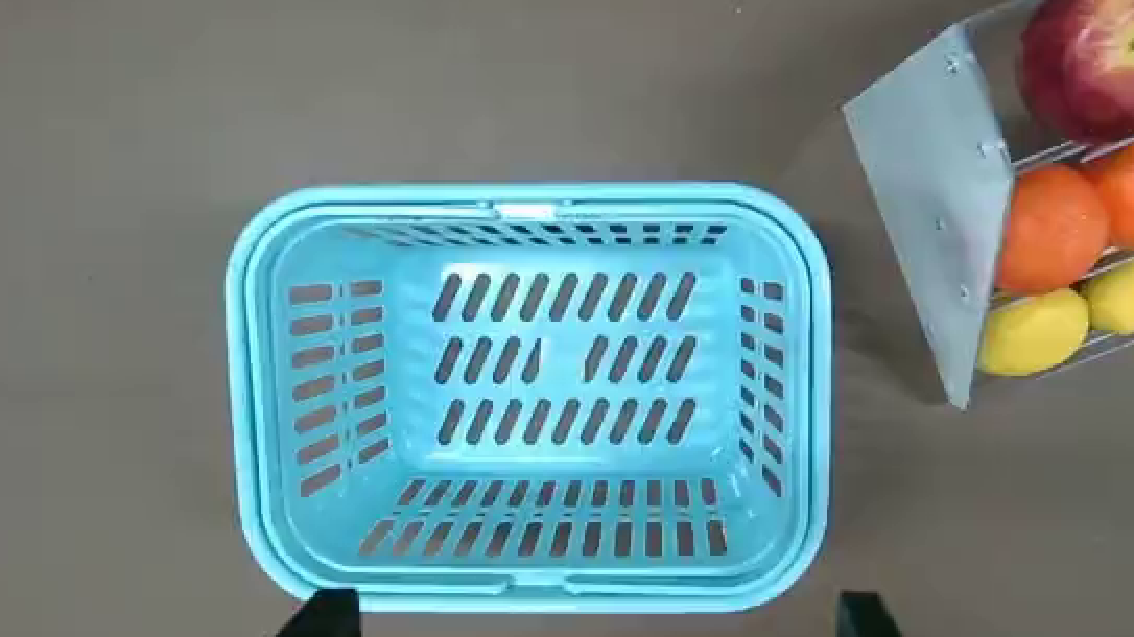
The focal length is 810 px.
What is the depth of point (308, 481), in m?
0.48
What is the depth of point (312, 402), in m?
0.49
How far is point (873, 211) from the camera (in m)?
0.60
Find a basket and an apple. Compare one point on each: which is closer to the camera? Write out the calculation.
Basket: at (529, 397), depth ≈ 61.3 cm
Apple: at (1124, 46), depth ≈ 33.9 cm
Comparison: 33.9 < 61.3
Closer: apple
